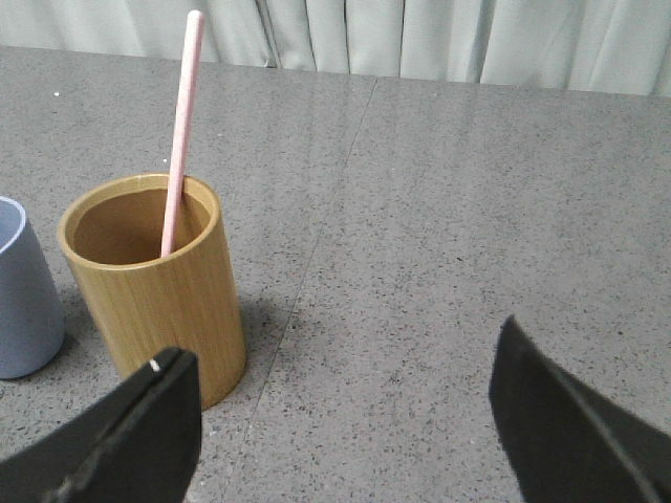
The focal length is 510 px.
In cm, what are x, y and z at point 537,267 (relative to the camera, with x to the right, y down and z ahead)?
(16.9, 2.3, 42.7)

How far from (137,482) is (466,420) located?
27.4 cm

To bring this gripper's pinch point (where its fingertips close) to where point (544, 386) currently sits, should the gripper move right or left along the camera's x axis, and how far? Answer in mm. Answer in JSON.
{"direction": "right", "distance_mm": 34}

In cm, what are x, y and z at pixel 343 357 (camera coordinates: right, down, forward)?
(0.8, 8.3, 36.0)

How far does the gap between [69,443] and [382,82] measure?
2.246 ft

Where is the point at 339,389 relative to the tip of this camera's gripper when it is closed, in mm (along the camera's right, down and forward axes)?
(2, 67, 225)

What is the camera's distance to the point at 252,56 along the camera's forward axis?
748 millimetres

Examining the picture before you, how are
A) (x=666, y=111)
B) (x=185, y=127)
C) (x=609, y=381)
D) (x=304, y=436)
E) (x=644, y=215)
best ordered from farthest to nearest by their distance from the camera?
(x=666, y=111) → (x=644, y=215) → (x=609, y=381) → (x=304, y=436) → (x=185, y=127)

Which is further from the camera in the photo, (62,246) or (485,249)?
(485,249)

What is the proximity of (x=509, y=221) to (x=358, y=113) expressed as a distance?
0.825 feet

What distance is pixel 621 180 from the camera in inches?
20.57

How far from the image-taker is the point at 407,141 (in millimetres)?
587

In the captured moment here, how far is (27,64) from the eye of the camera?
0.762 metres

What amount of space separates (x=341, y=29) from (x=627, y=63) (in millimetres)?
363

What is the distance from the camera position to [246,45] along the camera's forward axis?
2.430ft

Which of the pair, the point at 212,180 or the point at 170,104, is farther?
the point at 170,104

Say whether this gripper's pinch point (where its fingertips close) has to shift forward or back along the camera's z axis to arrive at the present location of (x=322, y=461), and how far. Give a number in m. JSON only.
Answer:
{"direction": "forward", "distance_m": 0.188}

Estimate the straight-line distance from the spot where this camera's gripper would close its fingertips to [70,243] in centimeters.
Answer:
19.9

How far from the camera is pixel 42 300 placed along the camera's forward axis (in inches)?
13.09

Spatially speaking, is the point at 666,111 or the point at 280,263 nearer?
the point at 280,263

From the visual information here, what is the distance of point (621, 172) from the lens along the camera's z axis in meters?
0.534

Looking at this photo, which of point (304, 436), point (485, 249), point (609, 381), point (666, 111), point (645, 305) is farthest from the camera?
point (666, 111)

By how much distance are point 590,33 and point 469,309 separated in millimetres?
454

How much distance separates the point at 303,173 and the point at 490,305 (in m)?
0.240

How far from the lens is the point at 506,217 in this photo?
18.86 inches

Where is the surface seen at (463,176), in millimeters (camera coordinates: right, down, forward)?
(136, -65, 532)

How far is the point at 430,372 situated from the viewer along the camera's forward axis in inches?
13.80
